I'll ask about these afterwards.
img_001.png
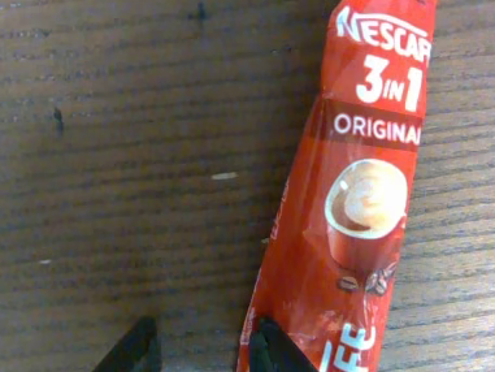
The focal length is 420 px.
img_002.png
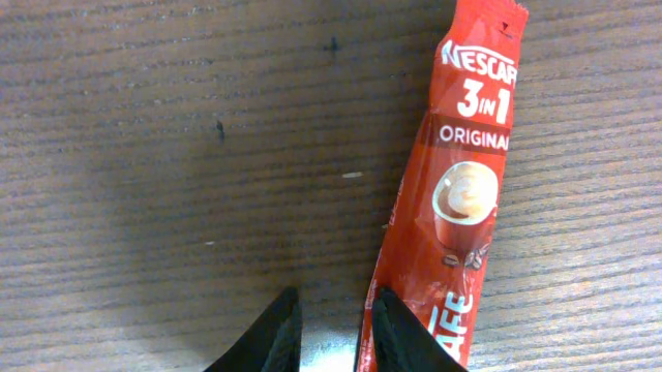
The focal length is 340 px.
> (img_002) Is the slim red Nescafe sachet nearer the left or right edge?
Right
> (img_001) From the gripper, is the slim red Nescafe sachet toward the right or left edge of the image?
Right
